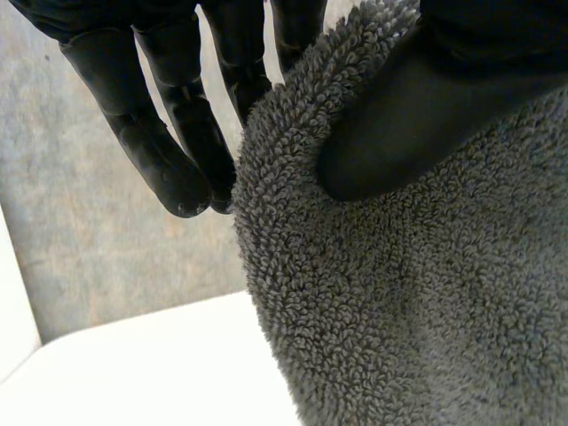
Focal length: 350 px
What's the range from the camera to the spot at pixel (143, 314) (millimeters)? Use a full sentence.
=> Looking through the camera, the spot at pixel (143, 314) is about 641 millimetres away.
Work out whether the spot at pixel (43, 363) or the spot at pixel (216, 71) is the more distant one. Use a full sentence.
=> From the camera's viewpoint, the farther of the spot at pixel (43, 363) and the spot at pixel (216, 71) is the spot at pixel (216, 71).
How far is the spot at pixel (138, 363) from the spot at pixel (163, 228) (millimeters)? Use a full sentence.
=> The 3D distance between the spot at pixel (138, 363) and the spot at pixel (163, 228) comes to 251 millimetres.
